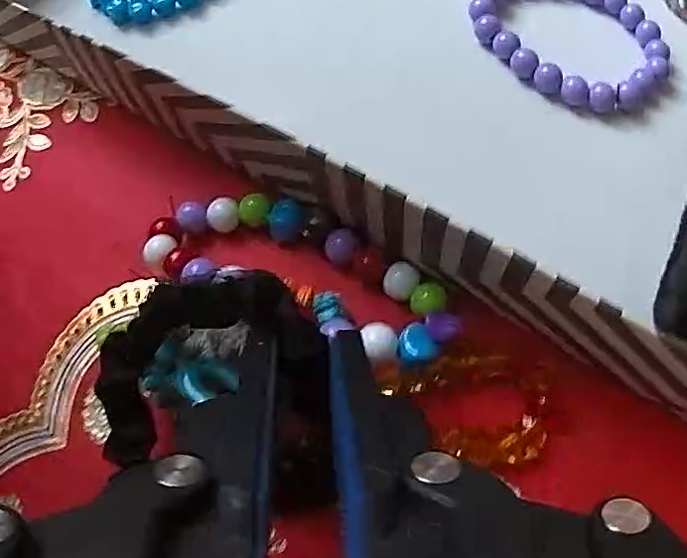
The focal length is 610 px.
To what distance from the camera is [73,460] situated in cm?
14.8

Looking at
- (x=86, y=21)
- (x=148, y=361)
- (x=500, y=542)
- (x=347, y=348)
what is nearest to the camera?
(x=500, y=542)

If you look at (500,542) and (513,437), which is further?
(513,437)

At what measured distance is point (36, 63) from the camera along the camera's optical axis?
208 millimetres

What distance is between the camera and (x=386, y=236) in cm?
15.0

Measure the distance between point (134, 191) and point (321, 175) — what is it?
72 millimetres

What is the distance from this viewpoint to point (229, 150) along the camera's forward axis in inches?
6.29

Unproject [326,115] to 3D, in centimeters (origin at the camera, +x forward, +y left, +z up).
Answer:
(18.3, 0.5, 5.0)

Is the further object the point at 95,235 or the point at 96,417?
the point at 95,235

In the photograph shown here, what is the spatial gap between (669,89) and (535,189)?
67mm

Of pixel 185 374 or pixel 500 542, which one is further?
pixel 185 374

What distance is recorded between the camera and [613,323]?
118 mm

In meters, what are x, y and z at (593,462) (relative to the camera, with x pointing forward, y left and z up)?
(0.139, -0.062, -0.047)

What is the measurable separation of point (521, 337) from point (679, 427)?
50mm

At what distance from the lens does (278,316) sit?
124mm

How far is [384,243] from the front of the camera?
0.154 m

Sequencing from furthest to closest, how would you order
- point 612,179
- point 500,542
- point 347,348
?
1. point 612,179
2. point 347,348
3. point 500,542

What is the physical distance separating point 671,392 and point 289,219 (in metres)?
0.107

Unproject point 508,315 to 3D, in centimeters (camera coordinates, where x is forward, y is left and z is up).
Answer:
(14.4, -4.0, -0.9)

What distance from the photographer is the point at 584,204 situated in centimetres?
16.5

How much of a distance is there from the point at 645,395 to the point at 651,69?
0.347 feet

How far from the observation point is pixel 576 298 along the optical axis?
11.9 centimetres
